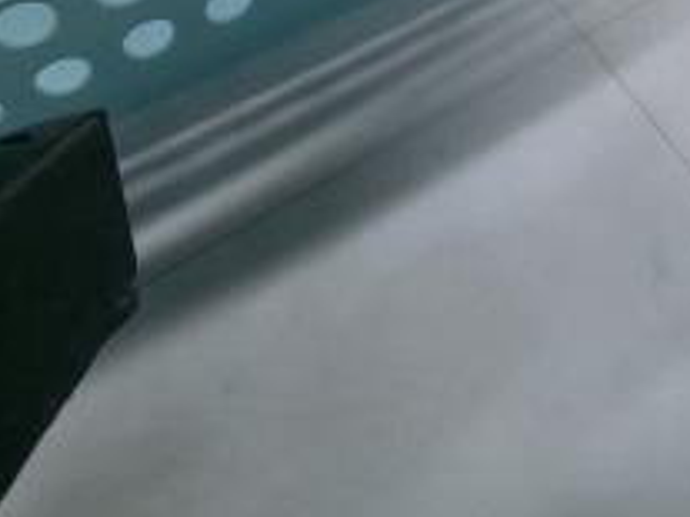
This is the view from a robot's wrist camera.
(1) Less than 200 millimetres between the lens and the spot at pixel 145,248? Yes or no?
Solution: yes
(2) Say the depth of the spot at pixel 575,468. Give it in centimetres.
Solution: 12.2 centimetres
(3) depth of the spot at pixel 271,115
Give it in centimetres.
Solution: 14.4 centimetres
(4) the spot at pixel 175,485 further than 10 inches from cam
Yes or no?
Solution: no
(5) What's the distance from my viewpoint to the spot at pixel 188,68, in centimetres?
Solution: 14.1 centimetres
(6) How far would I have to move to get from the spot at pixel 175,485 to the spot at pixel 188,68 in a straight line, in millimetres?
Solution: 75 millimetres
